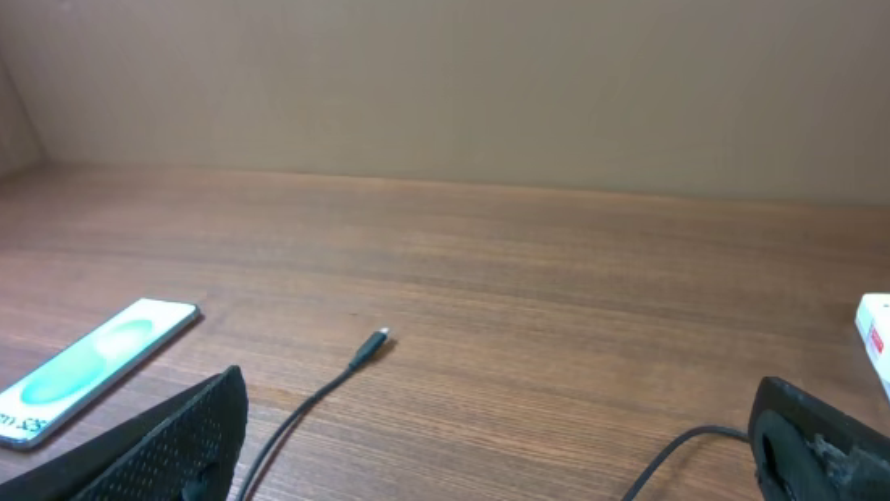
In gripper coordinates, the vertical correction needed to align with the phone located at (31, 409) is 19.4cm down.
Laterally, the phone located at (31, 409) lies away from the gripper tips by 31.2cm to the left.
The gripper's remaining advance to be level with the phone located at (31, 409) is 18.5cm.
